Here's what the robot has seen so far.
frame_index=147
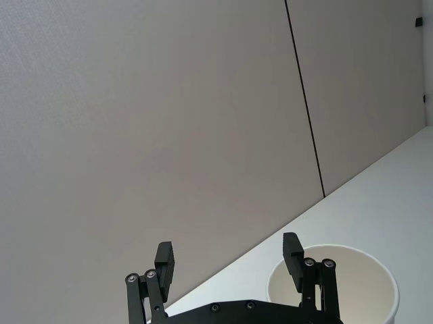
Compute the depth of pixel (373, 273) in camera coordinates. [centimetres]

19.9 cm

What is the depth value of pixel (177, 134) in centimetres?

34.8 cm

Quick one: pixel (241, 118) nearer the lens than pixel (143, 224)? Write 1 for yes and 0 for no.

0

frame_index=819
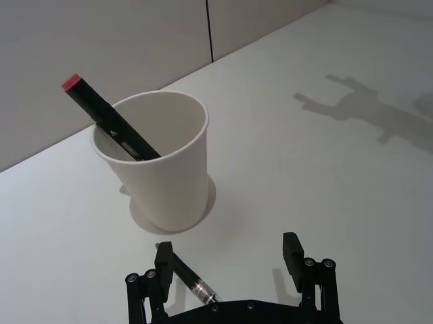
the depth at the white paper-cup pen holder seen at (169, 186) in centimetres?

20.0 cm

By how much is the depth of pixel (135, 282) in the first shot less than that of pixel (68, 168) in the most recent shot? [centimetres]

19.6 cm

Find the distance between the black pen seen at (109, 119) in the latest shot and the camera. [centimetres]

20.2 cm

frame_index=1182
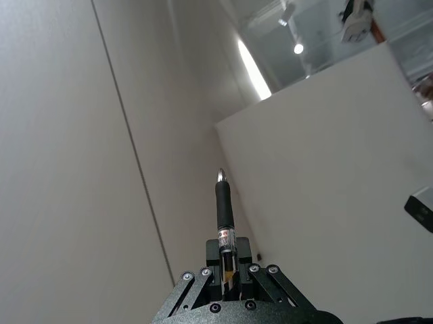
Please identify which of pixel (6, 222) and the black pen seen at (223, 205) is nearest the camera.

the black pen seen at (223, 205)

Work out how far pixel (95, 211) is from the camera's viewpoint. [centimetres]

37.3 cm

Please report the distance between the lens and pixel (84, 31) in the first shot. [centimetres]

28.1 cm

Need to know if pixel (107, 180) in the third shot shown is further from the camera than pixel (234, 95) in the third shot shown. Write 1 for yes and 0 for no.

0

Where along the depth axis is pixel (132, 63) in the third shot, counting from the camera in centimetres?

63.4 cm

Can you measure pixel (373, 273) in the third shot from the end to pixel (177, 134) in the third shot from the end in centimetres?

25.6 cm

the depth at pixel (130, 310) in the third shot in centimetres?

34.4 cm

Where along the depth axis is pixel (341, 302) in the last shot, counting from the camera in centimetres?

74.1 cm

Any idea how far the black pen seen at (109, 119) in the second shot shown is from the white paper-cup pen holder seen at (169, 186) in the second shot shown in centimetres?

6.9 cm

